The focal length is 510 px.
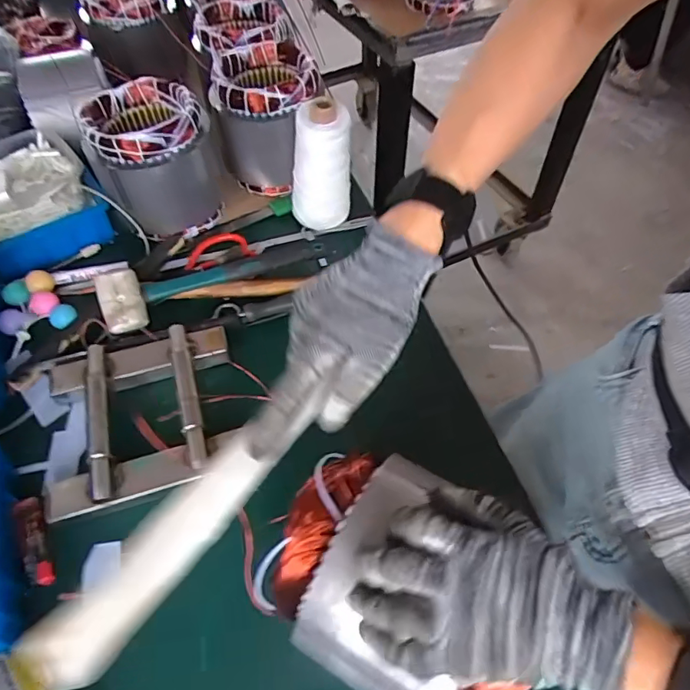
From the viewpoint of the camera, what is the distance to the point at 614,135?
1.97 m

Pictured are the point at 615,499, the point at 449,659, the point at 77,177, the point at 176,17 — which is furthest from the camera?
the point at 176,17

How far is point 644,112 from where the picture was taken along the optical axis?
1.97 meters

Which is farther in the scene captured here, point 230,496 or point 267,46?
point 267,46

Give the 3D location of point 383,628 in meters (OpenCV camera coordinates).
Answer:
(0.021, 0.158, 0.283)

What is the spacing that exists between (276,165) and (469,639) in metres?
0.70

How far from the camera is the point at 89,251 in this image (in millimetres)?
666

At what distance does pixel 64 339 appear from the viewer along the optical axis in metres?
0.58

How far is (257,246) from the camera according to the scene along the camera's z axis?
2.283ft

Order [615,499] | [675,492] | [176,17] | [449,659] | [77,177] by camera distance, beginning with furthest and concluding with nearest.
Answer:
[176,17] > [77,177] > [615,499] > [675,492] > [449,659]

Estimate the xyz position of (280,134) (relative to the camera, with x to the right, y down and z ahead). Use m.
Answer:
(-0.093, -0.301, 0.725)

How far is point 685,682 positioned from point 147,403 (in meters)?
0.52

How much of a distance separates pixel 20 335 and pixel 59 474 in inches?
6.96

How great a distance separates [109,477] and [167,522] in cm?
20.5

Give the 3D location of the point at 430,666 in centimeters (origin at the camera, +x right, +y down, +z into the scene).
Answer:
(4.6, 17.3, 27.4)

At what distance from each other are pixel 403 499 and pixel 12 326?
0.51 m

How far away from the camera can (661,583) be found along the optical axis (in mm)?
323

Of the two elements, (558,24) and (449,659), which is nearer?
(449,659)

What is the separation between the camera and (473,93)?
33.0 cm

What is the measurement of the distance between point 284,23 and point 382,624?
2.531 ft

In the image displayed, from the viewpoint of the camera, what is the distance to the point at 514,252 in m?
1.67

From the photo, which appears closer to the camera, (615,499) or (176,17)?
(615,499)

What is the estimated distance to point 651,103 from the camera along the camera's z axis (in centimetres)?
194.8
